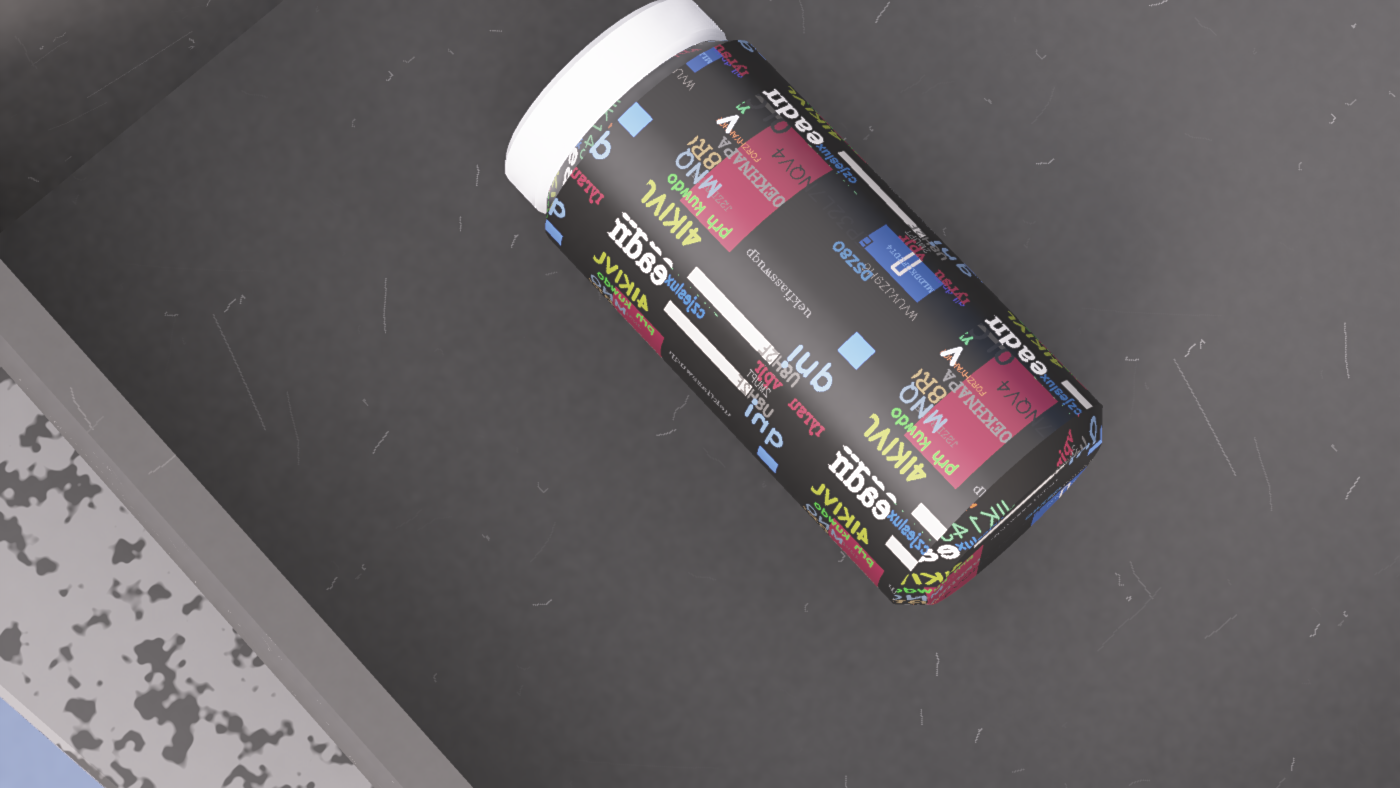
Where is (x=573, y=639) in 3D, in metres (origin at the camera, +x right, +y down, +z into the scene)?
(-0.031, 0.061, 0.860)

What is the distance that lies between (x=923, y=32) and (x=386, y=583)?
0.200m

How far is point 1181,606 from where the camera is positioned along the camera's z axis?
2.826 ft

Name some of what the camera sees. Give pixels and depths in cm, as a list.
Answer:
- jar (802, 300): 81.2 cm

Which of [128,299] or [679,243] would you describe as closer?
[679,243]

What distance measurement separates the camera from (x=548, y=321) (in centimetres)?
88.2

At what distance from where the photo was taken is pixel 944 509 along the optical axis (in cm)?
80.2

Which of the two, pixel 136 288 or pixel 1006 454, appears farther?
pixel 136 288

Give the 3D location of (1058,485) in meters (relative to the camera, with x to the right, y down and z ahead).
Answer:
(0.086, 0.022, 0.837)

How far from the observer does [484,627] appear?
2.823 ft

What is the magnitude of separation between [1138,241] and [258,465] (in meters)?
0.231

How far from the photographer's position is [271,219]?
35.03 inches

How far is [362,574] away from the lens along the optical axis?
864 millimetres

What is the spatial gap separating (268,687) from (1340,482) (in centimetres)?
27.2

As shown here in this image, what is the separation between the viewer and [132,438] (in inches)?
29.64

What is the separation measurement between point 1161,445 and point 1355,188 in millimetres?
86

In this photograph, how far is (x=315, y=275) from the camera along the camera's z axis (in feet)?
2.905
